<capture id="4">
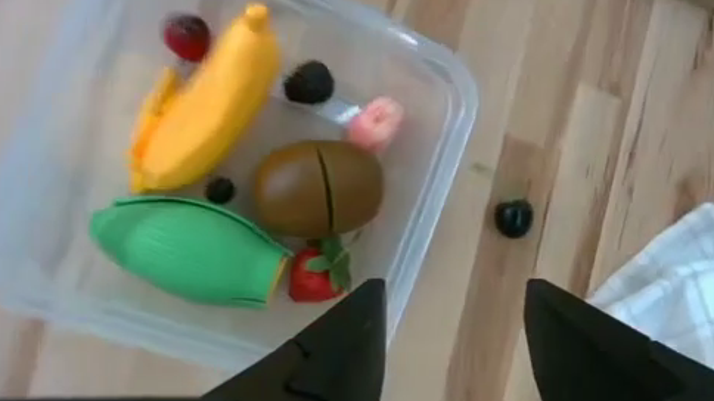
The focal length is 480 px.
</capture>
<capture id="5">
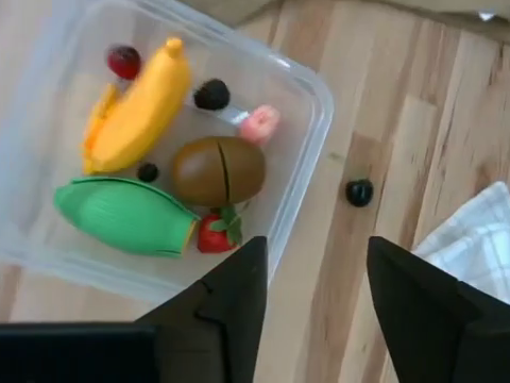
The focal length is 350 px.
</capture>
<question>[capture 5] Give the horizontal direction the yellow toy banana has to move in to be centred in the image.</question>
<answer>right</answer>
